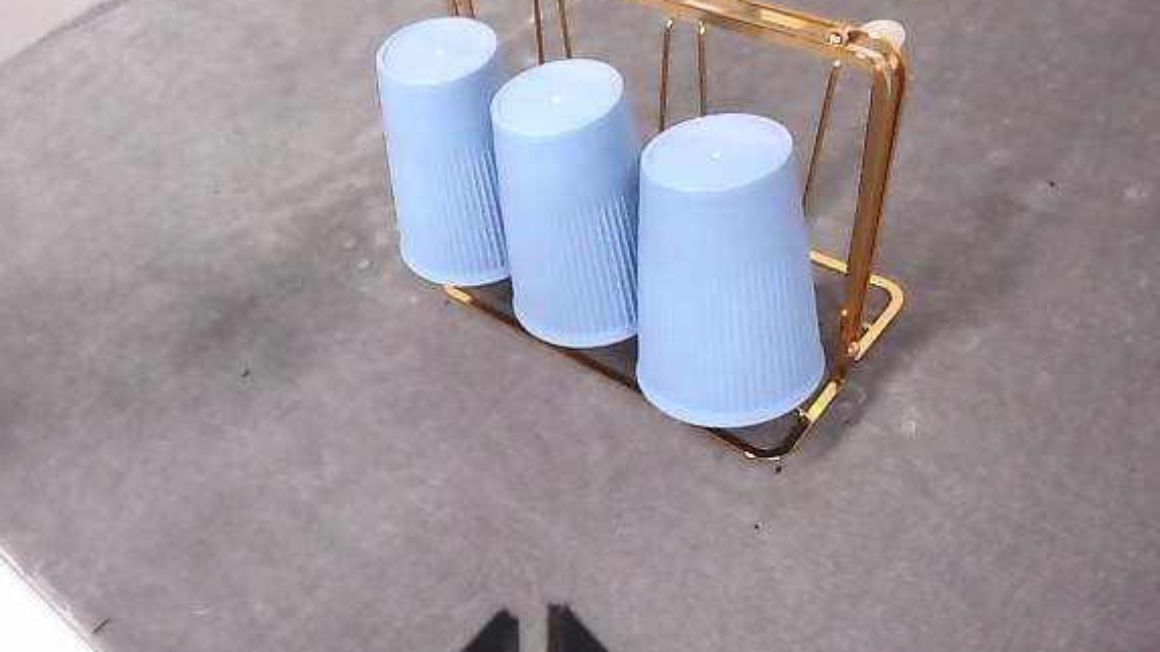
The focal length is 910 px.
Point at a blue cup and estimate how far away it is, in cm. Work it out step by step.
Location: (442, 73)
Opposite edges: (440, 19), (443, 282)
Apparent size = √((443 − 440)² + (282 − 19)²) = 263 px
Real size ≈ 12.3 cm
Depth = focal length × real size / apparent size = 910 × 12.3 / 263 = 42.6 cm
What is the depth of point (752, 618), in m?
0.38
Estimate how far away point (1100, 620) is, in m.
0.36
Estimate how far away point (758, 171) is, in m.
0.33
